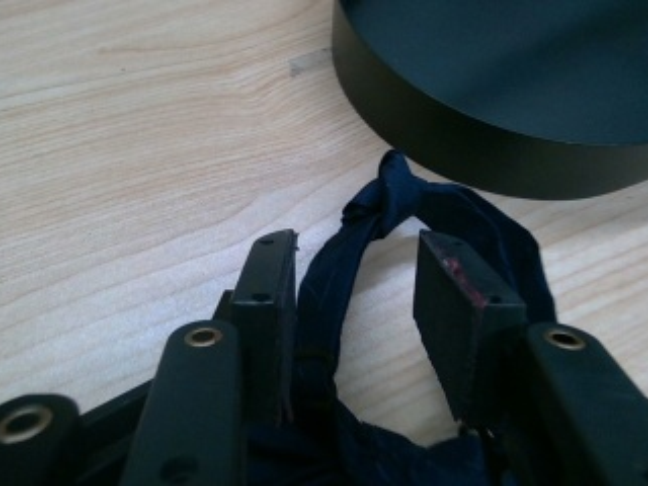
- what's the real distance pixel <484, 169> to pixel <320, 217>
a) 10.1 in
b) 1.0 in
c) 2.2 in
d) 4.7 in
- c) 2.2 in
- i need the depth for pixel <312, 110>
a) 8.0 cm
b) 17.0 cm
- b) 17.0 cm
